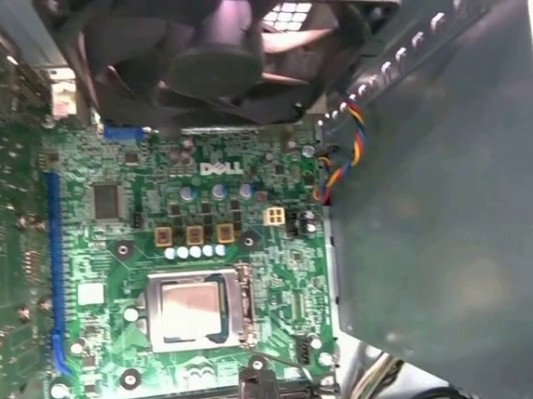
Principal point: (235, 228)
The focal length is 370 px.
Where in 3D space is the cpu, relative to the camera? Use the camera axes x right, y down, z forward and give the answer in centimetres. -2.6, 4.8, 21.4
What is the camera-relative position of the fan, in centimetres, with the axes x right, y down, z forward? -0.9, -5.5, 11.8
